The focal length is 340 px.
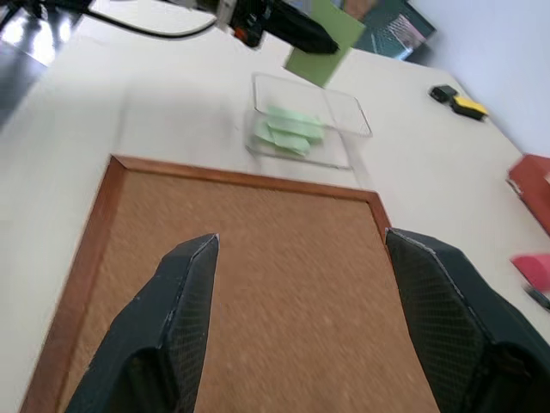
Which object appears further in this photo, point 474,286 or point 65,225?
point 65,225

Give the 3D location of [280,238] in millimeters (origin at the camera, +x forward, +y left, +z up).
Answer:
(341, -9, -32)

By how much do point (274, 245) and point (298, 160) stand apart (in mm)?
152

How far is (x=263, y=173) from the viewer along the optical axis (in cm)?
40.8

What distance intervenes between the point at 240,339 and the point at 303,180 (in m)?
0.219

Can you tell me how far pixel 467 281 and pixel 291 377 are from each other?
0.716 ft

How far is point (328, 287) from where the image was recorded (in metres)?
0.316

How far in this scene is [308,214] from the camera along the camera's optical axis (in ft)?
1.231

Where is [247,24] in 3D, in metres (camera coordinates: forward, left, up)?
(0.314, 0.023, 0.169)

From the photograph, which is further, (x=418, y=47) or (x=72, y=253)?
(x=418, y=47)

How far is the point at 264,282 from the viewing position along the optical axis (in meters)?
0.301

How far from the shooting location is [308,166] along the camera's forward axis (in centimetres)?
44.2

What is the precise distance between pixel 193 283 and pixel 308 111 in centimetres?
45.5

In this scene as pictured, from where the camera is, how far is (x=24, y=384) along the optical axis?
0.688ft

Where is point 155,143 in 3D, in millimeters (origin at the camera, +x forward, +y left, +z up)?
(392, 135, 73)

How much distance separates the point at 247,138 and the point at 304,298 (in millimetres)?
230

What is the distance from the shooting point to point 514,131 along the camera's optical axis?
0.694m

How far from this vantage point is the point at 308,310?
294 mm

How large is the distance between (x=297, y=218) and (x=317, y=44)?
175 mm

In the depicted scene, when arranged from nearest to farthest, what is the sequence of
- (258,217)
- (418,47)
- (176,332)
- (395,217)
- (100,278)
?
(176,332) → (100,278) → (258,217) → (395,217) → (418,47)

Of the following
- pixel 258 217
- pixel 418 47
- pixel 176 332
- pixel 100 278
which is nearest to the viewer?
pixel 176 332

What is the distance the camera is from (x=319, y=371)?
26.2 cm

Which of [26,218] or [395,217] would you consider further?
[395,217]
